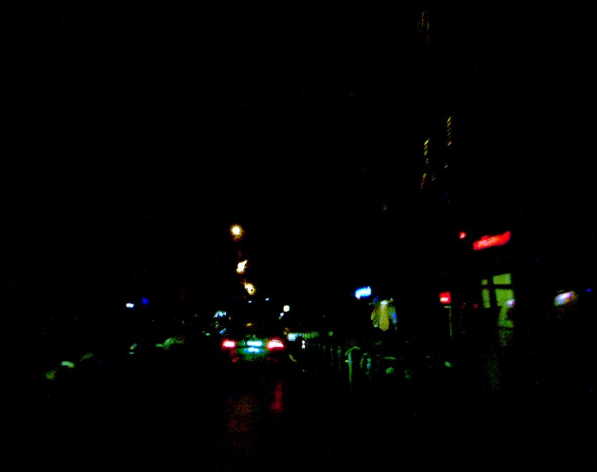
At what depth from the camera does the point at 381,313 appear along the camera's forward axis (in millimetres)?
42371

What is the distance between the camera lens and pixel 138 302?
3847 centimetres

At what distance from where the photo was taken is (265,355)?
52.4ft

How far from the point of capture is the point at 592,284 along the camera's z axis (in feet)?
37.0

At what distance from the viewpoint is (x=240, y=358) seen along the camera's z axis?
1589 centimetres

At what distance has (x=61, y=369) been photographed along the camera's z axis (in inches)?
516

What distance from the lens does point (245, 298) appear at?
53.6ft
